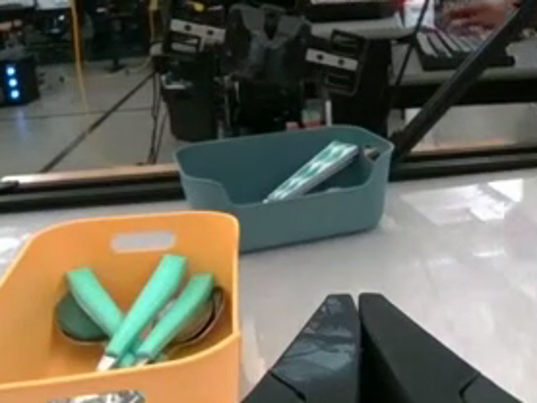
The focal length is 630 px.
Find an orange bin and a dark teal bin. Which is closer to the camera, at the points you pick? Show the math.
Orange bin: at (30, 361), depth ≈ 38.6 cm
Dark teal bin: at (233, 169), depth ≈ 69.4 cm
Depths: 38.6 < 69.4
Answer: orange bin
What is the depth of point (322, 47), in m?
0.591
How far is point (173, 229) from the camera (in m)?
0.471
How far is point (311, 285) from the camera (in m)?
0.520
